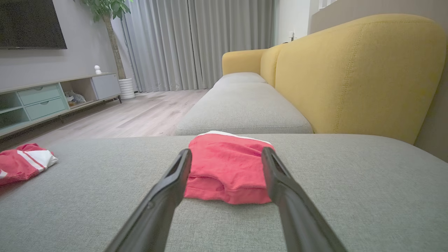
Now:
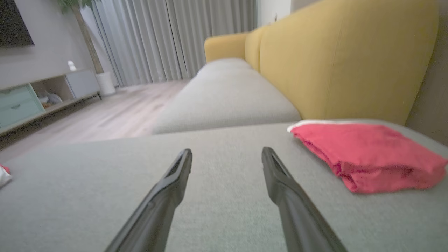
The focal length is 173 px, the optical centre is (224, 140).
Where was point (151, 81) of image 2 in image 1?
[168, 89]
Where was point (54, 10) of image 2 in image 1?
[87, 18]
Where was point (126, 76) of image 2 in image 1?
[146, 83]
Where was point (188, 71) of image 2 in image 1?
[204, 82]
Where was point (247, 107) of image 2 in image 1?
[263, 118]
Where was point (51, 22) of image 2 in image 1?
[84, 29]
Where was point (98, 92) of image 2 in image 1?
[118, 96]
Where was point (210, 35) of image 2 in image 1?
[228, 49]
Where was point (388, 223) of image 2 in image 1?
[386, 216]
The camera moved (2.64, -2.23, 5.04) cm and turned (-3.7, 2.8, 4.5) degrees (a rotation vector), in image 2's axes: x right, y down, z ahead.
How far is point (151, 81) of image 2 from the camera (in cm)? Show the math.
Same point in image 1: (168, 89)
Lens distortion: small
With the camera's turn undone = (168, 89) rotated by (3.7, -2.8, -4.5) degrees = (153, 81)
Parallax in x = 153 - 151 = 2 px, too small to triangulate
Depth ≈ 360.6 cm
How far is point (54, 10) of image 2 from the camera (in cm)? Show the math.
Same point in image 1: (87, 18)
Lens distortion: too large to triangulate
Depth ≈ 228.4 cm
